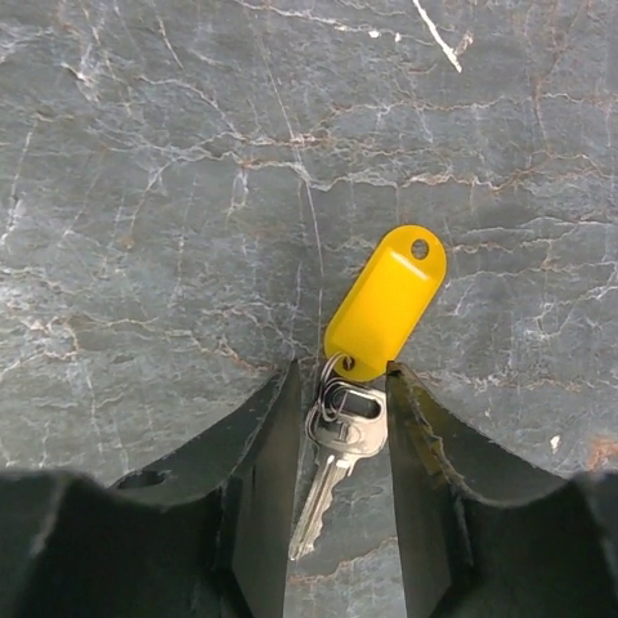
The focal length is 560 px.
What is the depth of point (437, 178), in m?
0.17
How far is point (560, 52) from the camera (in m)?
0.17
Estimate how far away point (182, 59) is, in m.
0.14
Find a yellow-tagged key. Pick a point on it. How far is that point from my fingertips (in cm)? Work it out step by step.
Where the fingertips would meet: pixel (342, 373), depth ~ 15.0 cm
Yellow-tagged key: pixel (384, 305), depth ~ 16.0 cm
Forward = object depth - fingertip depth = 16.0 - 15.0 = 1.0 cm
Right of the fingertips ~ 1.2 cm
Down from the fingertips ~ -1.8 cm
Total distance = sqrt(forward**2 + right**2 + down**2) = sqrt(1.0**2 + 1.2**2 + (-1.8)**2) = 2.4 cm
